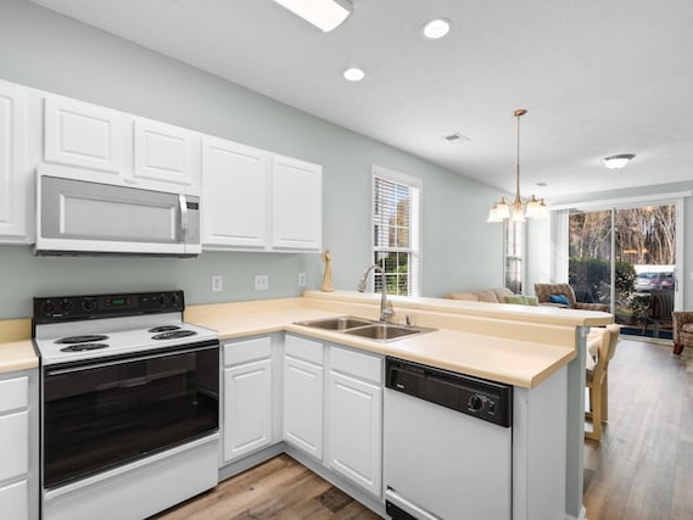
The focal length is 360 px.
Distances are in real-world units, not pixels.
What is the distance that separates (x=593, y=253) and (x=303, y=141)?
6345 mm

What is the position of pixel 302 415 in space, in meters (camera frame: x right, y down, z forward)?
(-0.27, 0.97, 2.22)

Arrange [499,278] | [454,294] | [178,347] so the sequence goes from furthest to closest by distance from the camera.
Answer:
1. [499,278]
2. [454,294]
3. [178,347]

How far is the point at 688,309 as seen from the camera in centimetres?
572

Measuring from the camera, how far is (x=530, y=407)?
131 cm

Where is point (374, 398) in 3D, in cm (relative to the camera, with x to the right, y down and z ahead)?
(14, 71, 181)

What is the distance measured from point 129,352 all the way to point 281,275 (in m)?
1.53

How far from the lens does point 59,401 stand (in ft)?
5.01

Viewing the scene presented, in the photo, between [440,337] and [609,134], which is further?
[609,134]

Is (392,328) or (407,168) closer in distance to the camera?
(392,328)

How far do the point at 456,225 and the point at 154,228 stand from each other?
433cm

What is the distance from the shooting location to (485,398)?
53.7 inches

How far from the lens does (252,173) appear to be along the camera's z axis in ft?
8.28

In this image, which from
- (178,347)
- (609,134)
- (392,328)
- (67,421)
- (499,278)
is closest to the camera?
(67,421)

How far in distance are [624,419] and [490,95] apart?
2925mm

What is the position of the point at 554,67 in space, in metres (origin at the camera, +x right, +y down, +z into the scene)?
(1.47, -1.36, 2.49)

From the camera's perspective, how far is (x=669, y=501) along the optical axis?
1.93 m

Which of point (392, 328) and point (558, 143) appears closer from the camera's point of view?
point (392, 328)

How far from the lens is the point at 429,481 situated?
1565 mm

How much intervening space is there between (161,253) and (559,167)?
5.19 m

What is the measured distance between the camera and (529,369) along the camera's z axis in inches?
53.7

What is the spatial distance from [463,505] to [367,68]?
265cm

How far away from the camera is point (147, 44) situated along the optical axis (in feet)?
7.73
